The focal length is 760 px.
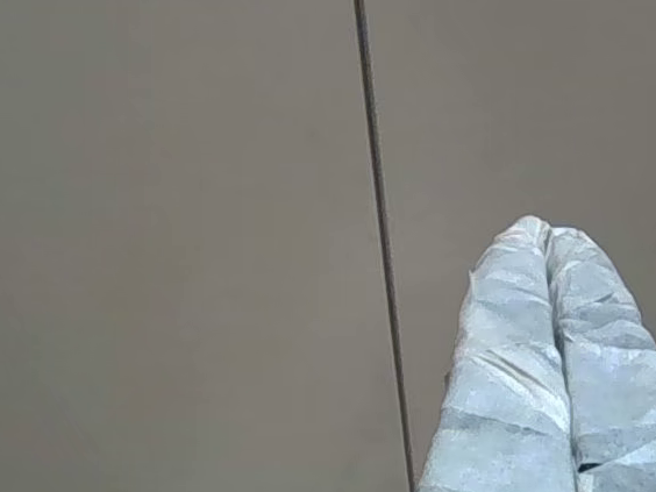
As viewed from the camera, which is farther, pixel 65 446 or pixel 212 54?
pixel 65 446

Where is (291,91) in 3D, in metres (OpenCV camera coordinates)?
(-0.017, -0.081, 0.419)

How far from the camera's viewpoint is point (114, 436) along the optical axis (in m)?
0.570

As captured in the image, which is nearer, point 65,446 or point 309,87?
point 309,87

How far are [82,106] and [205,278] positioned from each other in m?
0.122

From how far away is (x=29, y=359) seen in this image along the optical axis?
52.7cm

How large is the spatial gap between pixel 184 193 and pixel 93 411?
0.626 ft

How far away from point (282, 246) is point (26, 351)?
0.180 meters

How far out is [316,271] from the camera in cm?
48.8

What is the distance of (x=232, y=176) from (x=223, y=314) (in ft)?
0.334

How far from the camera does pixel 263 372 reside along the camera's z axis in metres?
0.537

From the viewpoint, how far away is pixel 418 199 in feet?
1.510

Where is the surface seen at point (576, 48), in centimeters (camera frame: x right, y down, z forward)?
(13.2, -10.6, 39.8)

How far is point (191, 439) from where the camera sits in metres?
0.575

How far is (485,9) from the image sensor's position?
389 mm

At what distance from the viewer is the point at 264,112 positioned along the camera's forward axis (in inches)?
16.77

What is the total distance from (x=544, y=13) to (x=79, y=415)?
1.318 feet

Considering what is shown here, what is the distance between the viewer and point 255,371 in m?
0.537

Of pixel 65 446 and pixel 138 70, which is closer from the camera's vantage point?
pixel 138 70

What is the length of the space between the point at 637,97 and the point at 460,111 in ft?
0.331

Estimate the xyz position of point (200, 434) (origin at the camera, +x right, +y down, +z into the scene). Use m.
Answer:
(-0.089, 0.137, 0.571)
